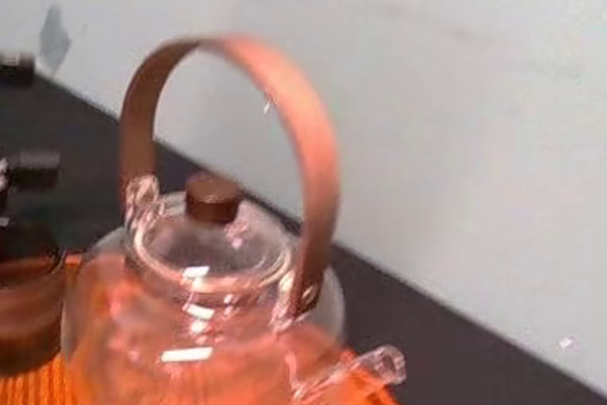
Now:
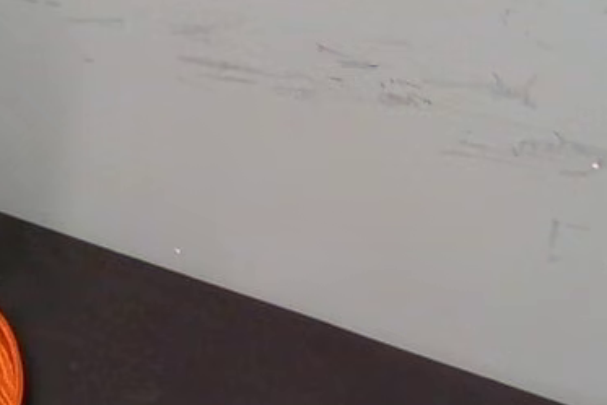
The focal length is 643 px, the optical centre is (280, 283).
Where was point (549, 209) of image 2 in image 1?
out of view
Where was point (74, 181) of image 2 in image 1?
[454, 239]
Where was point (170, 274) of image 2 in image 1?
[555, 372]
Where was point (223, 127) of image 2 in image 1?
out of view
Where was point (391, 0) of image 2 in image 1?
out of view
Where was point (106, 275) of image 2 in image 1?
[482, 360]
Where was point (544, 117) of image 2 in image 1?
out of view
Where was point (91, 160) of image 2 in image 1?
[485, 222]
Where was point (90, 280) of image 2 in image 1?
[465, 364]
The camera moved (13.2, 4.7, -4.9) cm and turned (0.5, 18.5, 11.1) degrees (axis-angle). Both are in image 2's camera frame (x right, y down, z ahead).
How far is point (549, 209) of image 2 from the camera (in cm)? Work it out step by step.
Same point in image 1: out of view, so can't triangulate
Estimated depth ≈ 38.6 cm
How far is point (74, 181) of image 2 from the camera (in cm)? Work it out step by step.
Same point in image 1: (454, 239)
Lens distortion: small
Without the rotation = (454, 239) rotated by (-0.5, -18.5, -11.1) degrees = (233, 234)
Disparity in x = 233 - 74 = 159 px
Pixels from centre = 233 - 280 = -47 px
Depth = (focal length · move right - pixels from centre · move ahead) / disparity = (643 · 13.2 - (-47) · (-4.9)) / 159 = (8487.6 - 230.3) / 159 = 8257.3 / 159 = 51.9 cm
